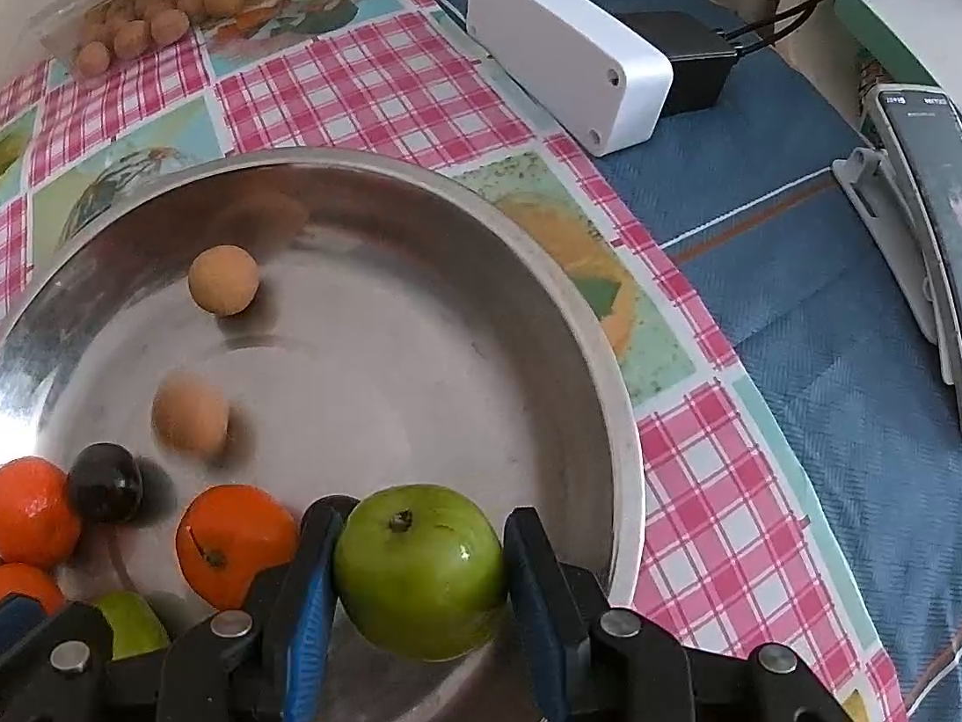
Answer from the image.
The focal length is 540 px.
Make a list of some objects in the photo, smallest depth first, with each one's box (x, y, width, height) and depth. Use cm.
1. black power adapter: [615, 11, 124, 105], 18.2 cm
2. brown longan fruit: [74, 40, 37, 38], 25.6 cm
3. brown longan fruit: [113, 19, 37, 40], 25.8 cm
4. brown longan fruit: [149, 6, 42, 40], 25.9 cm

